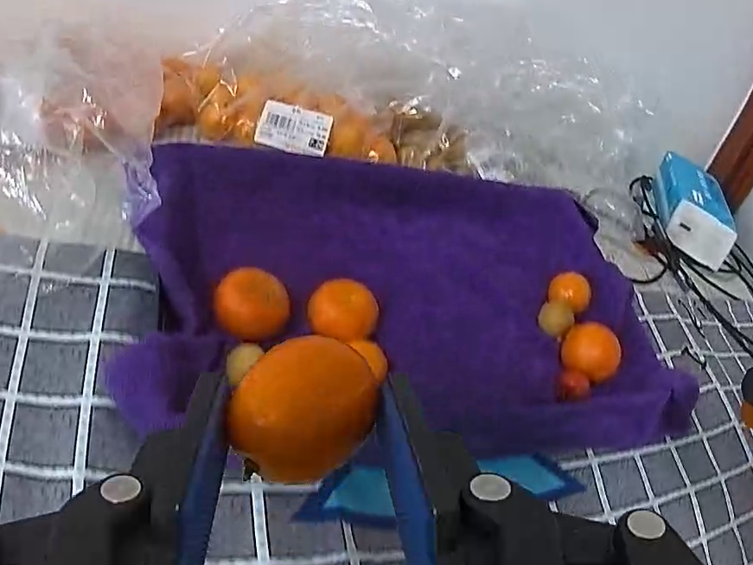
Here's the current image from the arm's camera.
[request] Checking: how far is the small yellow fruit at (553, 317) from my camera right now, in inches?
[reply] approximately 13.1 inches
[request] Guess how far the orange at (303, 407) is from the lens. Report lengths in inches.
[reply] approximately 4.1 inches
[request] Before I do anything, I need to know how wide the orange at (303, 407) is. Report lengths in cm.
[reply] approximately 3.2 centimeters
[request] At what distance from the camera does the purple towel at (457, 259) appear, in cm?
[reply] approximately 37.8 centimeters
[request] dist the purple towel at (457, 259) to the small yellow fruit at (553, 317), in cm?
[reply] approximately 8.3 centimeters
